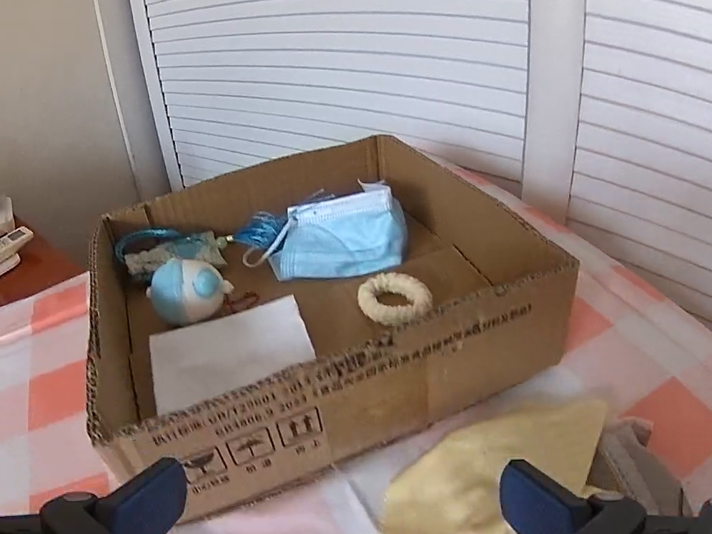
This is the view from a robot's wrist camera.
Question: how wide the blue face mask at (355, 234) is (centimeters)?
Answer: 5.9 centimeters

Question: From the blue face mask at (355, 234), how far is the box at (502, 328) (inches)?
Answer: 5.9 inches

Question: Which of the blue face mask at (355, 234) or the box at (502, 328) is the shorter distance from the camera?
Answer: the box

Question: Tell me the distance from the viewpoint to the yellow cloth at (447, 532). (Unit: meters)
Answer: 0.228 meters

